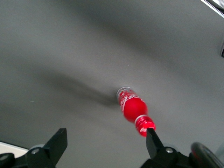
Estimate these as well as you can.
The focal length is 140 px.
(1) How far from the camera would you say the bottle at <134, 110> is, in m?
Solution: About 0.23 m.
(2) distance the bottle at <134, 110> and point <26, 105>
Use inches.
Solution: About 11 in.
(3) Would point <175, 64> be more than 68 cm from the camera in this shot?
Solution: No.
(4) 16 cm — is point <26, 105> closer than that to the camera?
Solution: No.
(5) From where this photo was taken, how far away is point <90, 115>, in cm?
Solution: About 37 cm.
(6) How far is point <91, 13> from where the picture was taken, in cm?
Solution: About 32 cm.
